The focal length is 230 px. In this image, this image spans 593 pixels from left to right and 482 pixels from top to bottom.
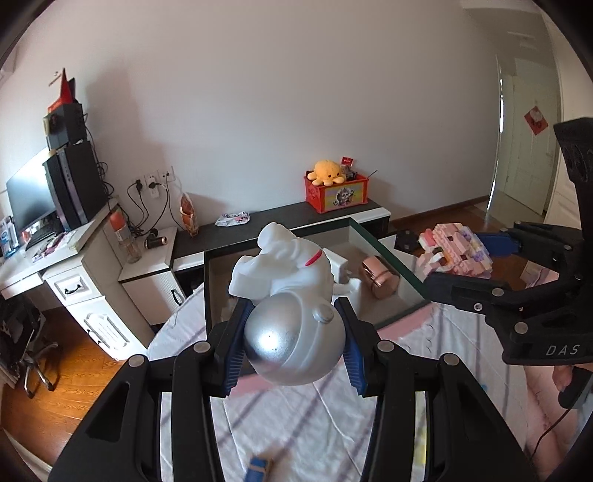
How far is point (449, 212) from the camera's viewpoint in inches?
79.84

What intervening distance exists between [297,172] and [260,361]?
1321 mm

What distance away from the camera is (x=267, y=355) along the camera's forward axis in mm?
77

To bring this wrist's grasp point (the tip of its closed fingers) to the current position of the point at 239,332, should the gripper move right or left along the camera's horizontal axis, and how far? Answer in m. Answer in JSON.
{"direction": "left", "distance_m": 0.021}

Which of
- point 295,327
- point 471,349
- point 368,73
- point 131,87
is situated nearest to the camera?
point 295,327

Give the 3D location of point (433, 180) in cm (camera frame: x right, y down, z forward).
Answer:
(127.3, -57.2, 171.2)

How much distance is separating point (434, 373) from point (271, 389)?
21.9cm

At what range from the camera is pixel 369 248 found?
0.39 m

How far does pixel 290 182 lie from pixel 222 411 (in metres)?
1.26

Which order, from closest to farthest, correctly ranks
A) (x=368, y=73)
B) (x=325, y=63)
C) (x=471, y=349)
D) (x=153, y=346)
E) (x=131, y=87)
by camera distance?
(x=471, y=349)
(x=153, y=346)
(x=131, y=87)
(x=325, y=63)
(x=368, y=73)

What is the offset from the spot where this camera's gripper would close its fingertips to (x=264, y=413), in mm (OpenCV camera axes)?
(-29, 152, 70)

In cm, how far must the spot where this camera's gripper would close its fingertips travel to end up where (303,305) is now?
5.1

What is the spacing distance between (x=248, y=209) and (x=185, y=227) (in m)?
0.39

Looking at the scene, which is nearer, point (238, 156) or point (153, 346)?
point (153, 346)

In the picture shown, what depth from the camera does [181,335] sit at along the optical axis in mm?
294

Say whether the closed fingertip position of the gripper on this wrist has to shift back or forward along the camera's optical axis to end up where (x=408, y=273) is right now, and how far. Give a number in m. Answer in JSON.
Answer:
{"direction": "forward", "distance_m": 0.161}

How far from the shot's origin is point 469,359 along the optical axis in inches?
8.05

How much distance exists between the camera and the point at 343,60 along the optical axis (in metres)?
1.01

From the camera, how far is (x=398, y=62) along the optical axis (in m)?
1.08

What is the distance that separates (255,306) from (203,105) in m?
1.20

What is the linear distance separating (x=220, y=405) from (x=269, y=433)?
0.07m

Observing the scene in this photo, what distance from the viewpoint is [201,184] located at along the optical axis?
3.801 feet

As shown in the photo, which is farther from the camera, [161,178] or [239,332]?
[161,178]

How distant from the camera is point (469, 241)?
123 millimetres

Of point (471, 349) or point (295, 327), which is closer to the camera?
point (295, 327)

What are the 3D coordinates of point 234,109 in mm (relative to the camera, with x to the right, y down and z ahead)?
(-297, -700, 1013)

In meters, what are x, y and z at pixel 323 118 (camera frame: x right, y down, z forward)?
(0.190, -0.733, 1.187)
